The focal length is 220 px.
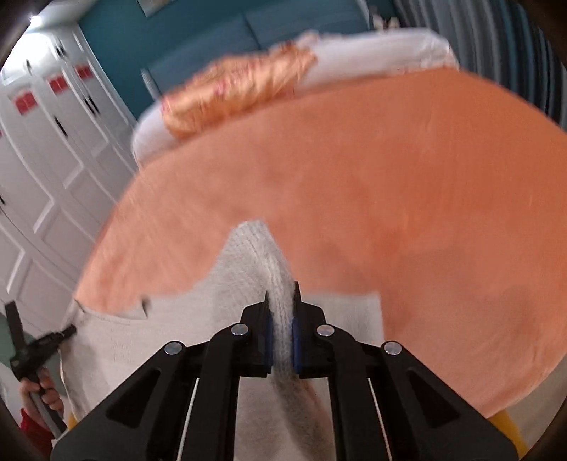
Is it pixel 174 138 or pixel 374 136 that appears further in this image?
pixel 174 138

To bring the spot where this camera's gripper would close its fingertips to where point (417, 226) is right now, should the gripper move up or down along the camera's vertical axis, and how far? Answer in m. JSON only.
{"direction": "up", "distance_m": 0.043}

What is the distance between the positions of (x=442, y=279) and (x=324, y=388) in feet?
0.50

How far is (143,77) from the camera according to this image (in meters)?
1.22

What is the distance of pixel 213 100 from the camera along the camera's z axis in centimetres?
76.0

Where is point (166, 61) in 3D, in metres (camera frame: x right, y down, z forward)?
(-0.927, -1.355, 1.156)

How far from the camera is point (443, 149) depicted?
278mm

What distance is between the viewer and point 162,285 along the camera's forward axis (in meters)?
0.33

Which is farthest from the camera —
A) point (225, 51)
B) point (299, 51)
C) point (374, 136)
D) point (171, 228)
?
point (225, 51)

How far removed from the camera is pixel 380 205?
0.26m

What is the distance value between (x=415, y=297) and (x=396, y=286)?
0.93 inches

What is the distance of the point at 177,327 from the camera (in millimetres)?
247

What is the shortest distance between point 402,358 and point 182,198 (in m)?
0.55

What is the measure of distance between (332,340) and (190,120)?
1024 millimetres

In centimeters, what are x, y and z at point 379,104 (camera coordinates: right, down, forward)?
(25.1, -32.7, 45.7)

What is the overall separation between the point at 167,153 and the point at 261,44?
41.58 inches

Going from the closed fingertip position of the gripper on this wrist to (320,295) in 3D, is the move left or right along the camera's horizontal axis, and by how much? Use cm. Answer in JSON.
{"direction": "right", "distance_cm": 3.9}

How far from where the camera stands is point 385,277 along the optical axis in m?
0.20

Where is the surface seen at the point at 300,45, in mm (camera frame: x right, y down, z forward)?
(110, -1103, 945)

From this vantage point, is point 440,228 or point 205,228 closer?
point 440,228

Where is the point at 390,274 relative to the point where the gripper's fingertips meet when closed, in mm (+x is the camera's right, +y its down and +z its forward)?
(111, 8, 73)

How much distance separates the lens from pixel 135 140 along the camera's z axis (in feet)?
3.02

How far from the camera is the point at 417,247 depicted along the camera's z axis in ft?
0.68

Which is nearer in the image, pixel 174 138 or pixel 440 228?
pixel 440 228

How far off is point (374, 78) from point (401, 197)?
2.234ft

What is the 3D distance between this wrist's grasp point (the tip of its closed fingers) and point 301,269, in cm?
12.5

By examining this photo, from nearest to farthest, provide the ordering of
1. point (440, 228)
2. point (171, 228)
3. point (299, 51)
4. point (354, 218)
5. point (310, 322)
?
1. point (310, 322)
2. point (440, 228)
3. point (354, 218)
4. point (171, 228)
5. point (299, 51)
